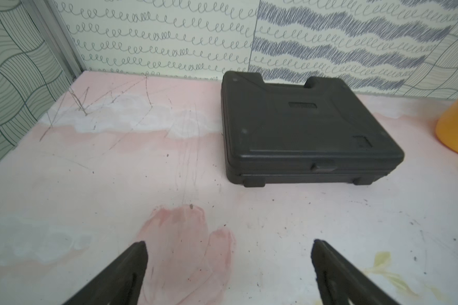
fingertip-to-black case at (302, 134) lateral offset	9.4 cm to the right
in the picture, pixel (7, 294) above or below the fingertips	below
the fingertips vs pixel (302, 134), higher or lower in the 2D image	lower
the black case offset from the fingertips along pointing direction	14.8 cm
